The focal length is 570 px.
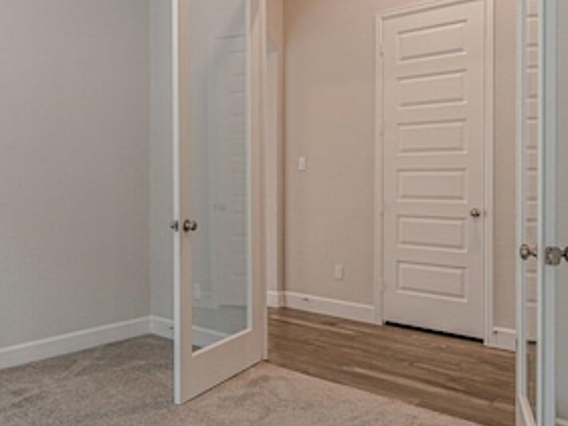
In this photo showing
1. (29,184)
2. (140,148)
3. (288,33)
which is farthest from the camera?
(288,33)

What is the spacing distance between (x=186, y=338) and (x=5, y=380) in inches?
45.4

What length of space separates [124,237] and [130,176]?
1.43 feet

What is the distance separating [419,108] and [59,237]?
2.75 m

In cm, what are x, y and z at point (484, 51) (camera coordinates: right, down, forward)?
(139, -114, 400)

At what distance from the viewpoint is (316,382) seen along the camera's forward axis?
320cm

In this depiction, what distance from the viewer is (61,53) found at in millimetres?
3578

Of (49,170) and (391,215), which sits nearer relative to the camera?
(49,170)

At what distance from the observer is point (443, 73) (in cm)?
420

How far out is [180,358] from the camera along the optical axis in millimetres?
2836

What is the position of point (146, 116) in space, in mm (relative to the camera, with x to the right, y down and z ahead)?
(-1024, -722, 4119)

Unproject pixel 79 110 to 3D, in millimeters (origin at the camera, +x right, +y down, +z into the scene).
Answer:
(-1370, -693, 3698)

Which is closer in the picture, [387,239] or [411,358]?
[411,358]

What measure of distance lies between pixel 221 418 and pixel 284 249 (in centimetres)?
260

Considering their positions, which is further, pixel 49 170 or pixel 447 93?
pixel 447 93

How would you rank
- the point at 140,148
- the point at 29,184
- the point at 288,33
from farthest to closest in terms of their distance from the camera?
the point at 288,33 → the point at 140,148 → the point at 29,184

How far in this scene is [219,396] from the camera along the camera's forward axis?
2961mm

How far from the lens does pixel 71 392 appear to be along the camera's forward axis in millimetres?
2994

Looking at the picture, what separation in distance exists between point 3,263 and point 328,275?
8.55 ft

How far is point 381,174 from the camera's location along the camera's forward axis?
15.0ft

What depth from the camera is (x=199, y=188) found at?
10.0ft

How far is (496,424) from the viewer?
2697mm

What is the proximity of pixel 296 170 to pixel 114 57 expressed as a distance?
1914mm
